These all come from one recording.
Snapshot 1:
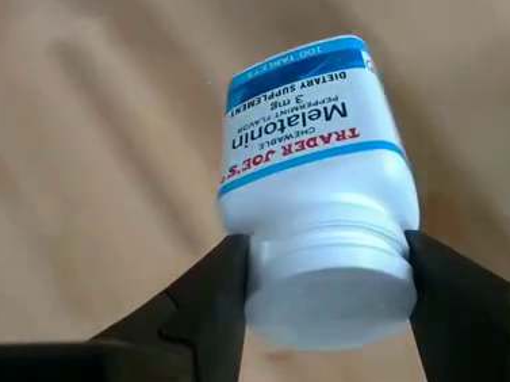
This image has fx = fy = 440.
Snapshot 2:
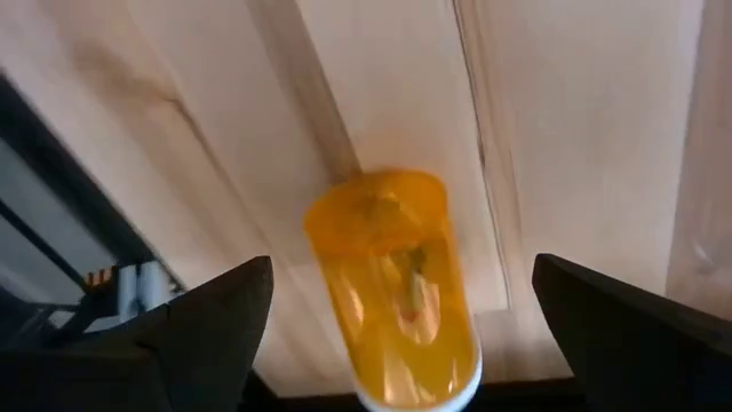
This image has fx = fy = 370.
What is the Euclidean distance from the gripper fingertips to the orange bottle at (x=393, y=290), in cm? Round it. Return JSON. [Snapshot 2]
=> {"result_cm": 1}
